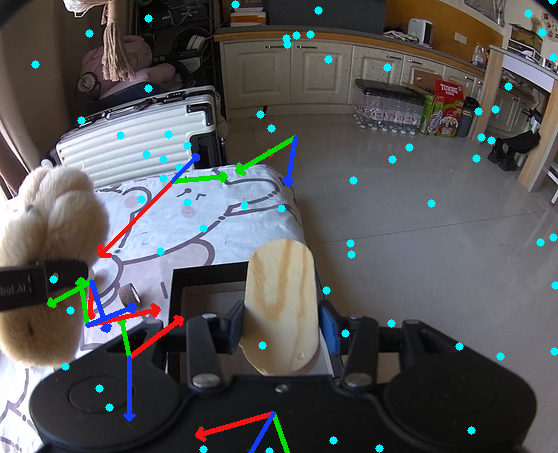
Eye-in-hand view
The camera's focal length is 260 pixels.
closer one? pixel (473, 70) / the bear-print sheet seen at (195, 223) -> the bear-print sheet seen at (195, 223)
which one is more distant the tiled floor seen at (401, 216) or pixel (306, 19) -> pixel (306, 19)
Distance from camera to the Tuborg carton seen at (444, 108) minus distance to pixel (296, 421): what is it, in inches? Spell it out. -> forty-four inches
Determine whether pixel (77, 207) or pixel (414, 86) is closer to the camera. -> pixel (77, 207)
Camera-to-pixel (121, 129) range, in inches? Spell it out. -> twenty inches
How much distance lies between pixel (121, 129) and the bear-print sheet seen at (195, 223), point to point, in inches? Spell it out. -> thirteen inches
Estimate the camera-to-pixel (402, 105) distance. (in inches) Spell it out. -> forty-five inches
